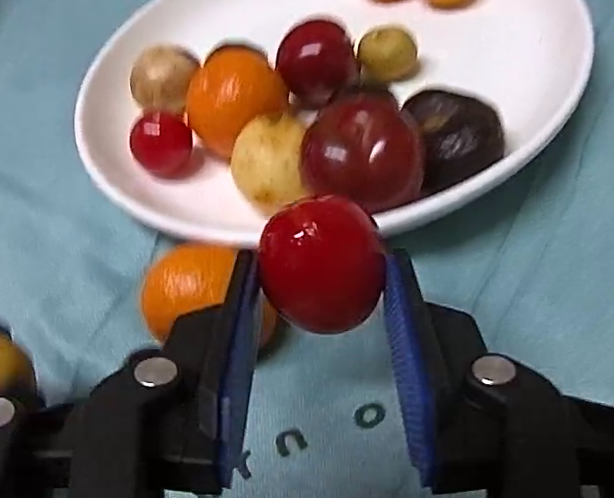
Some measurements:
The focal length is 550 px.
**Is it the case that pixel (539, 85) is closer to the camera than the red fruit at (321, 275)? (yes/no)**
no

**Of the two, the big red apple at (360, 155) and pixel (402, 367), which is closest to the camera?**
pixel (402, 367)

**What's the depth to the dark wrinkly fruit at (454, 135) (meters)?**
about 0.189 m

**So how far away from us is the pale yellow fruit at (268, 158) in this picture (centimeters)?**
about 19.5 cm

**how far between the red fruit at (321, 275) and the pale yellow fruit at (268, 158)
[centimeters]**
about 8.9 cm

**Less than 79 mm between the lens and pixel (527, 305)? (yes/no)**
no

